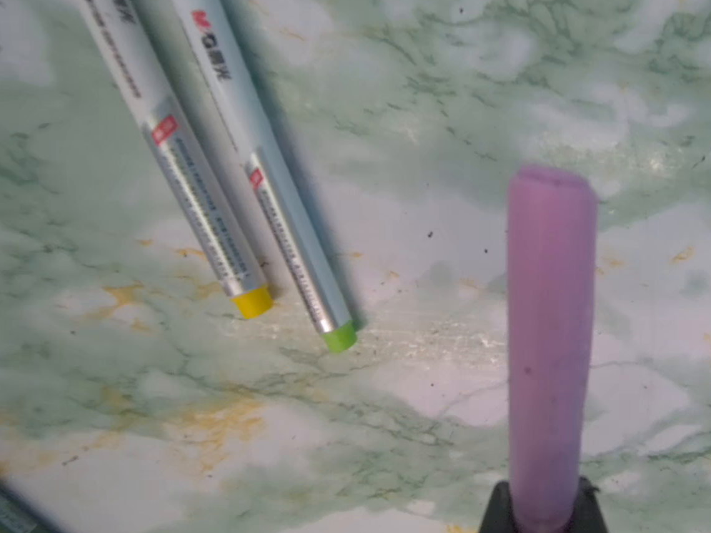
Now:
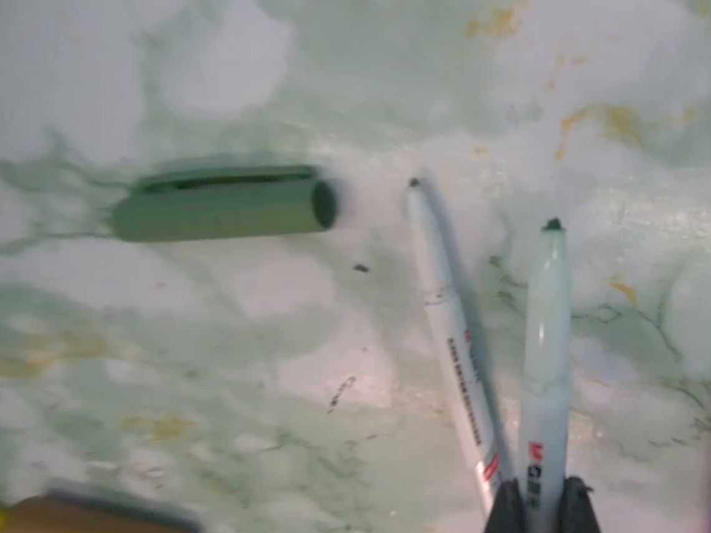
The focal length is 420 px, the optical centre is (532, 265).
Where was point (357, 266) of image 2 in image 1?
out of view
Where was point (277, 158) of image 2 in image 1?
out of view
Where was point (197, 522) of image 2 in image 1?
out of view
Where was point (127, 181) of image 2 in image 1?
out of view
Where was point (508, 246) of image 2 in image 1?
out of view
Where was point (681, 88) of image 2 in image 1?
out of view
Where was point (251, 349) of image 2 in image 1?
out of view
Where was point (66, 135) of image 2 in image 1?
out of view
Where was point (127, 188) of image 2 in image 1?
out of view
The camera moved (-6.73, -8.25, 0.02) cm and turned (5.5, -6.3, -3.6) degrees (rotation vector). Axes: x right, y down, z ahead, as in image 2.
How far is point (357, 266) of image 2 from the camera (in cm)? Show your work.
Match in image 1: out of view, so can't triangulate
Depth by eye ≈ 12.0 cm
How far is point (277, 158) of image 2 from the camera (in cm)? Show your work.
Match in image 1: out of view, so can't triangulate
Depth by eye ≈ 11.4 cm
